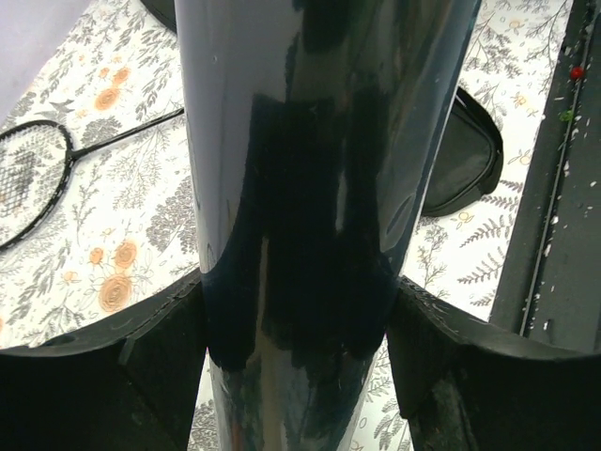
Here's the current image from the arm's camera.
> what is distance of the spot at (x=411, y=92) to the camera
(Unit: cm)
7 centimetres
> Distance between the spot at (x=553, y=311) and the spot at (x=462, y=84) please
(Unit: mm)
226 millimetres
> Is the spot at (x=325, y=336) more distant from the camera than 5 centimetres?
Yes
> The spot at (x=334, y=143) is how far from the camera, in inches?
3 inches
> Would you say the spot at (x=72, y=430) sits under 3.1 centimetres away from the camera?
No
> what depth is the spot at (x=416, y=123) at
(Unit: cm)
8 centimetres
